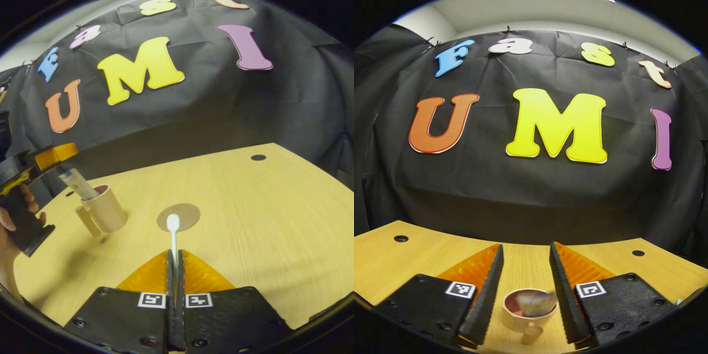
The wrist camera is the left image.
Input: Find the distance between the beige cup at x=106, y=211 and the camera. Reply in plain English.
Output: The depth is 29.6 centimetres.
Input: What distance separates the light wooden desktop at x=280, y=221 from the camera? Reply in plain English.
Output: The camera is 21.9 centimetres from the light wooden desktop at x=280, y=221.
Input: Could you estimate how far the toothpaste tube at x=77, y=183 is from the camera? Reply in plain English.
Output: Somewhere near 25.9 centimetres.
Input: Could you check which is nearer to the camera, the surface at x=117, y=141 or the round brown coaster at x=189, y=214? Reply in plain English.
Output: Closer: the round brown coaster at x=189, y=214
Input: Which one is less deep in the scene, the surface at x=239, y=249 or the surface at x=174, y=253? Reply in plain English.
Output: The surface at x=174, y=253, by the look of it.
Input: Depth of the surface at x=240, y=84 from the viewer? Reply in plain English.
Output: 45.4 centimetres or so.
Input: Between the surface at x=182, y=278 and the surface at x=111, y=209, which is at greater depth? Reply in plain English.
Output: The farther one is the surface at x=111, y=209.
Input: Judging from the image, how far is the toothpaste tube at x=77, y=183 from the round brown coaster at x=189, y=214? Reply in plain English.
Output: I'd say 23.5 centimetres.
